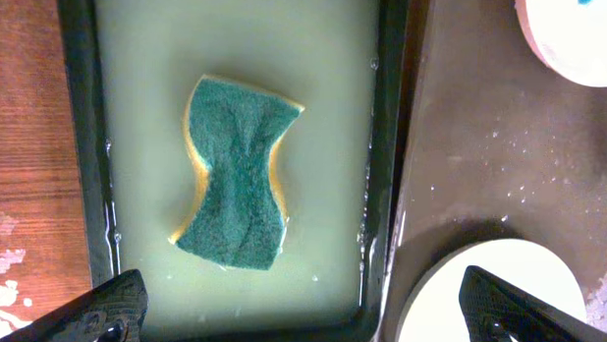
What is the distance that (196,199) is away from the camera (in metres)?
0.221

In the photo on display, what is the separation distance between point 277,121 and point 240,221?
0.228 feet

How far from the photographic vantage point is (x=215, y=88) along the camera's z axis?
19.6 centimetres

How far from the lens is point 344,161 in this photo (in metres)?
0.237

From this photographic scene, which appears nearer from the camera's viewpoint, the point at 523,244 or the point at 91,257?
the point at 91,257

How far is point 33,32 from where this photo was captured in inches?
7.60

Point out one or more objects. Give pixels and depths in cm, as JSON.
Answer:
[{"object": "sponge", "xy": [231, 182], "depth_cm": 20.2}]

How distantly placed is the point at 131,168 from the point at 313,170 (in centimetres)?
12.4

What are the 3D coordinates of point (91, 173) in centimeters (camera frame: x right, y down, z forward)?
(-12.7, 0.2, 19.0)

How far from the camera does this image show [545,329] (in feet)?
0.207

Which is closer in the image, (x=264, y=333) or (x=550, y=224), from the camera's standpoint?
(x=264, y=333)

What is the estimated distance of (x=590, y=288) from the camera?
12.56 inches

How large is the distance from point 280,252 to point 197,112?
0.385 feet

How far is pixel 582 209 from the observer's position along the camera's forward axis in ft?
0.977

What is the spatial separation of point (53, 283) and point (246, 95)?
19.0 cm

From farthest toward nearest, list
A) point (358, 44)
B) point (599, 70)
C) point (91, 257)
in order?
point (599, 70) > point (358, 44) > point (91, 257)

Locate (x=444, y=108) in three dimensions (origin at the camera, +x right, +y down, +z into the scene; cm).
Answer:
(11.2, -4.9, 25.2)

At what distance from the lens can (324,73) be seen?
223mm
